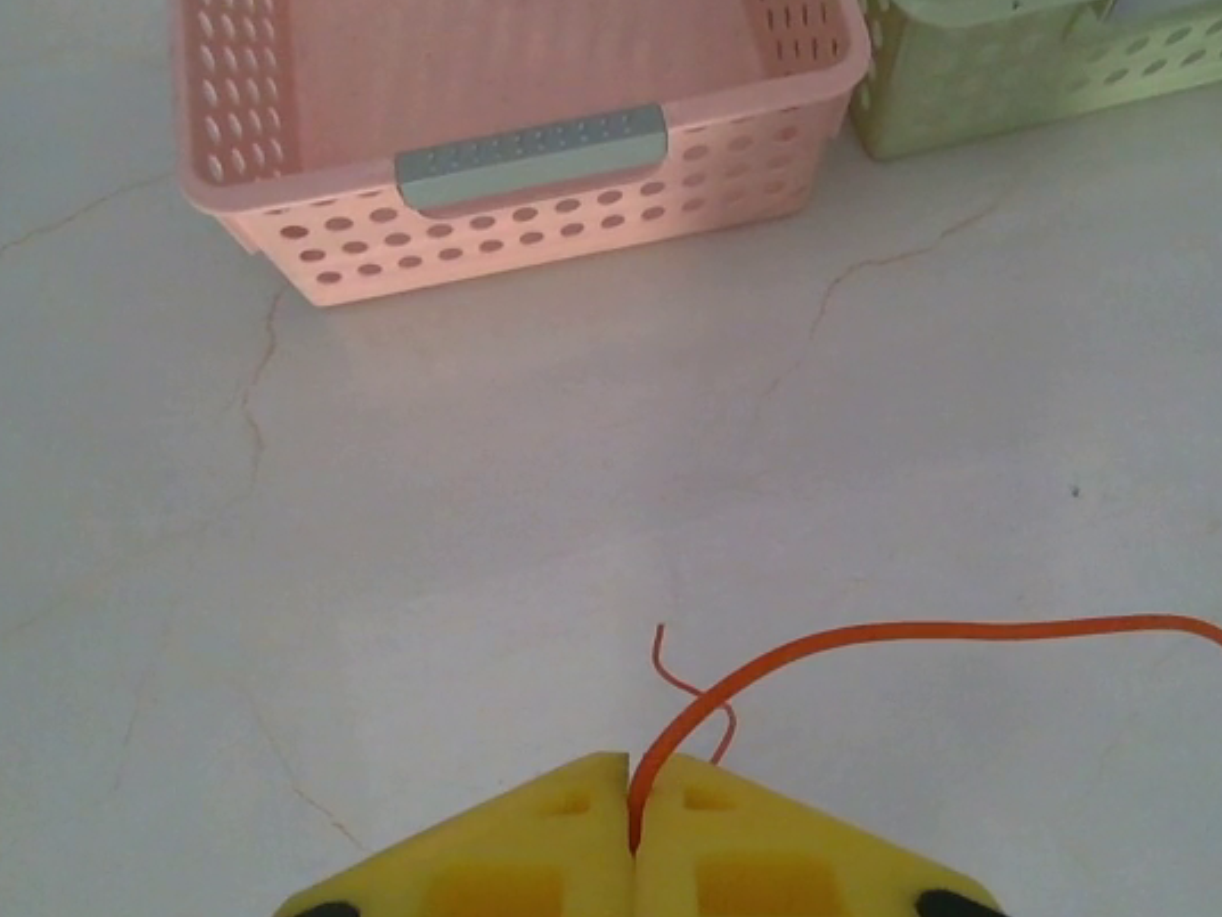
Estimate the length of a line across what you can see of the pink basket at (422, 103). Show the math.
Actual size ≈ 20.3 cm
Edge pixels: (181, 114), (842, 114)
Size in pixels = 842 - 181 = 661 px
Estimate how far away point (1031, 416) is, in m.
0.308
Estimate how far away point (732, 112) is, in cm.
25.8
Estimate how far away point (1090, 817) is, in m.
0.267
